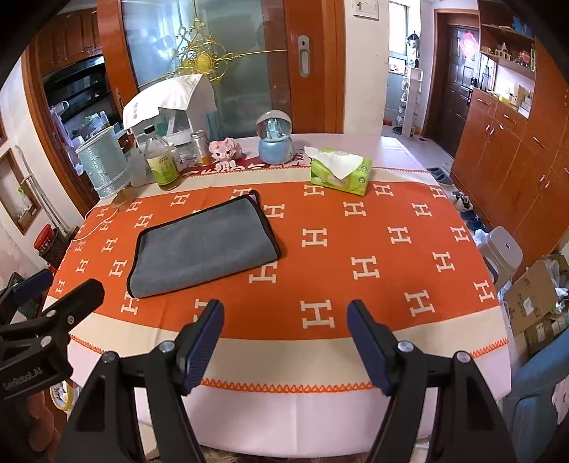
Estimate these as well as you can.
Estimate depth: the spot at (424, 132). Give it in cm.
242.4 cm

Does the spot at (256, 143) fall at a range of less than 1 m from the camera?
yes

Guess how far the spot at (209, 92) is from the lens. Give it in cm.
59.6 cm

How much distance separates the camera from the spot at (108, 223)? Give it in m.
0.499 m

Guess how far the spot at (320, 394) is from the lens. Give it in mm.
236 mm

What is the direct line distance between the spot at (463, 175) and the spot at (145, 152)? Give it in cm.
238.7 cm

